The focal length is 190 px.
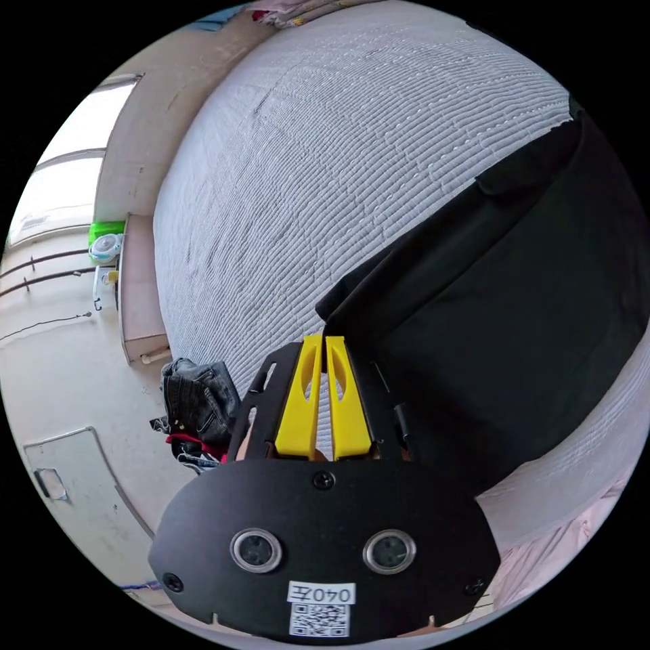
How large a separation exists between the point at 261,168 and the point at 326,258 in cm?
26.1

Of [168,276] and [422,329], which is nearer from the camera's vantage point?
[422,329]

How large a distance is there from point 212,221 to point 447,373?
59.1 cm

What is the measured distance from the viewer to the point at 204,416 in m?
0.386

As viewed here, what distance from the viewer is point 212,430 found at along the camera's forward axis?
1.217 ft

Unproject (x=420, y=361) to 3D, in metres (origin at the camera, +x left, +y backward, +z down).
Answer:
(-0.098, -0.189, 0.032)

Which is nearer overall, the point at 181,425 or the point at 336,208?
the point at 336,208

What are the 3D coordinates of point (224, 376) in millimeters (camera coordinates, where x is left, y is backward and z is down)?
(255, -417, 111)

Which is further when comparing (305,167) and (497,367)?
(305,167)

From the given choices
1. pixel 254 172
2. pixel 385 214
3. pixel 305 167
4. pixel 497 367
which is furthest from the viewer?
pixel 254 172

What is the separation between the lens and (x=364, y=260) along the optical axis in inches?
7.98

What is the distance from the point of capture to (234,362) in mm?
402

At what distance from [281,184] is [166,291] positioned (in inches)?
35.12

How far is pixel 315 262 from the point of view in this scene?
240 mm

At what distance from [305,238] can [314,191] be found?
0.072 m

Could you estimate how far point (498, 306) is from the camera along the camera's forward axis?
13.6 cm

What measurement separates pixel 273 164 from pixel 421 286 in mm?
330

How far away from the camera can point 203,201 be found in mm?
432

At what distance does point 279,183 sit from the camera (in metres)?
0.258

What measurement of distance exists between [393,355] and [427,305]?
66mm

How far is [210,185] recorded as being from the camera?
402 mm

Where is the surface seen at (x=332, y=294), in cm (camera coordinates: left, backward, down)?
(-0.4, -21.7, -4.2)

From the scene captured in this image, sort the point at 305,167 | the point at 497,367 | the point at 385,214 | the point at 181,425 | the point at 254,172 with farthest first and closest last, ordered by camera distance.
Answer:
the point at 181,425, the point at 254,172, the point at 305,167, the point at 385,214, the point at 497,367
